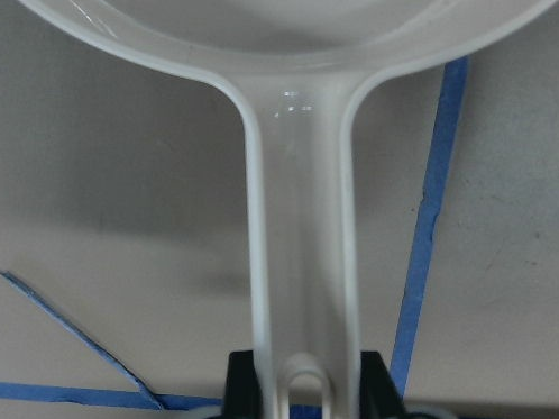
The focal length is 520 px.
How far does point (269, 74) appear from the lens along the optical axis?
0.16 meters

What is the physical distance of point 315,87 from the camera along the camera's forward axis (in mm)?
154

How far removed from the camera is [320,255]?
6.02 inches

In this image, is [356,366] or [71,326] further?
[71,326]

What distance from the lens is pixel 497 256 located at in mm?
252

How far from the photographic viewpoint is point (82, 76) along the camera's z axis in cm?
22.0

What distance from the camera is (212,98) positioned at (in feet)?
0.74

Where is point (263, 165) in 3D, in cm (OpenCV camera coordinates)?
(-0.5, -1.3, 15.2)

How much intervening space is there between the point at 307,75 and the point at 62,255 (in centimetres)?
15.4

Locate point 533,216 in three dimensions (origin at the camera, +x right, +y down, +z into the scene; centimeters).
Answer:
(11.8, 0.3, 24.7)

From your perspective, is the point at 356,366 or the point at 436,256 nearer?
the point at 356,366

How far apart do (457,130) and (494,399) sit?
0.14 meters

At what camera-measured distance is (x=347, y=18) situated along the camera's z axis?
0.20 meters

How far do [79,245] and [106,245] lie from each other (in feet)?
0.04

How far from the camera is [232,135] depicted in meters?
0.23

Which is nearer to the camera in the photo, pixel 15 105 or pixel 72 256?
pixel 15 105

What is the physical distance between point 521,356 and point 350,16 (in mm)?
189

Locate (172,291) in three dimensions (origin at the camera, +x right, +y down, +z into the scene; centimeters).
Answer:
(-5.2, 4.0, 25.1)

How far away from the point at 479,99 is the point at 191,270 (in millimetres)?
152

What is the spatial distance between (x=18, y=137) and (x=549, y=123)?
0.24 m

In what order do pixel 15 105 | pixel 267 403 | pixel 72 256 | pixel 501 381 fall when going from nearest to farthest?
pixel 267 403, pixel 15 105, pixel 72 256, pixel 501 381

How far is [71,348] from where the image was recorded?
0.26 m

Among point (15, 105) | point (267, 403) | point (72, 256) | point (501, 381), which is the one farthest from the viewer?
point (501, 381)
